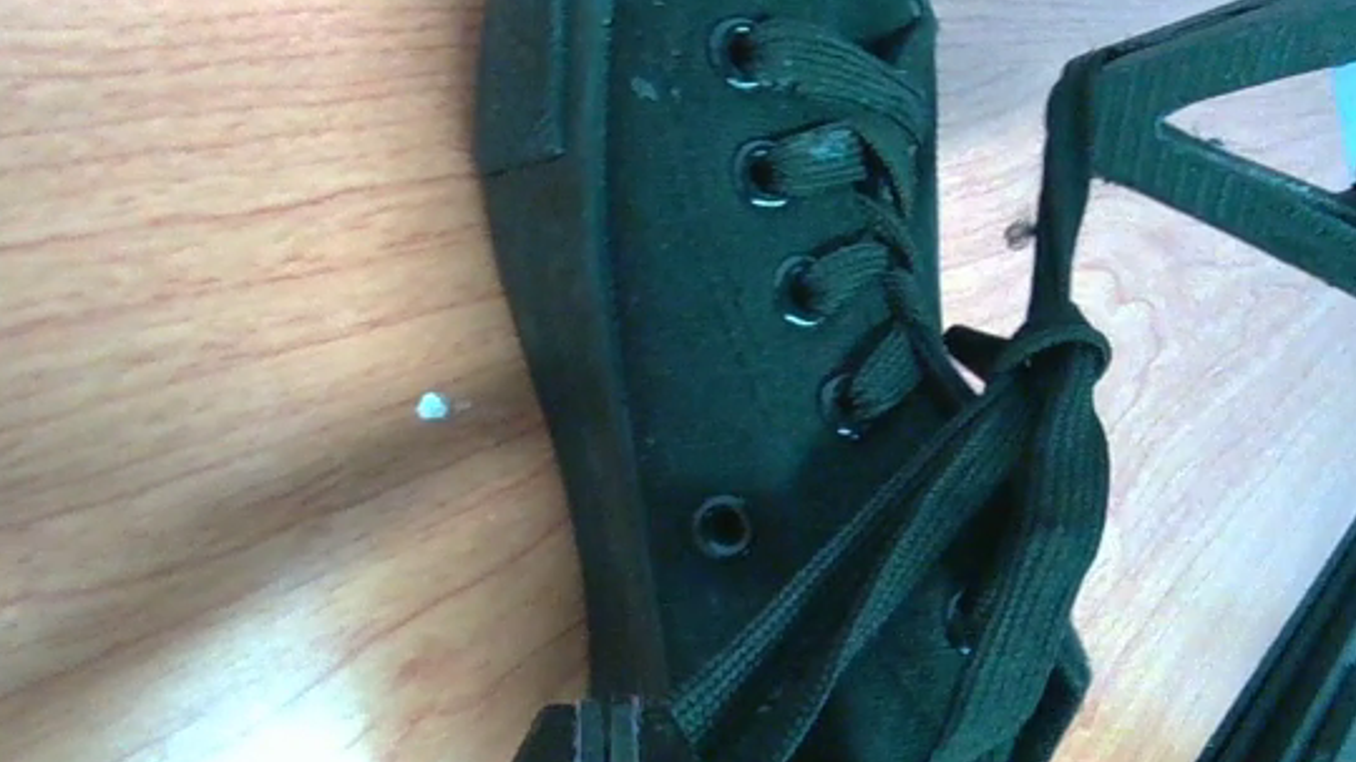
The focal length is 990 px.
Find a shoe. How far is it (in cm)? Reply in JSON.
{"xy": [839, 544], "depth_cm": 12.6}
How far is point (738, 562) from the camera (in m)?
0.13
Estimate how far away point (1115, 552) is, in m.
0.29
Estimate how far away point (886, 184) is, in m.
0.15
